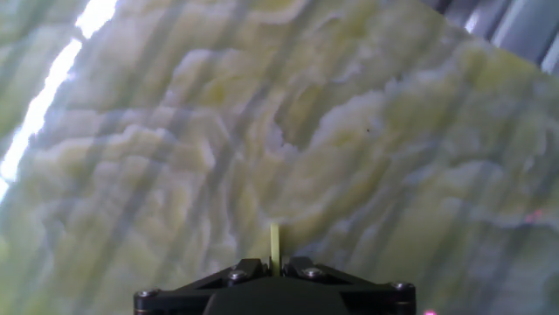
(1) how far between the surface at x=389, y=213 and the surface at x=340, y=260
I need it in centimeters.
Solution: 4.6 cm
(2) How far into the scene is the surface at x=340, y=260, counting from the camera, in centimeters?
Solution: 26.4 cm
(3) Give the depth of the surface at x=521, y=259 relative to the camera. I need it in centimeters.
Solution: 26.1 cm
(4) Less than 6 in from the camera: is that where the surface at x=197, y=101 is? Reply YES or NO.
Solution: NO
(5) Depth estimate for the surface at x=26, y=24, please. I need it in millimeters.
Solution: 268 mm
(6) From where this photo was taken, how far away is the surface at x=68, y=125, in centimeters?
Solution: 26.7 cm
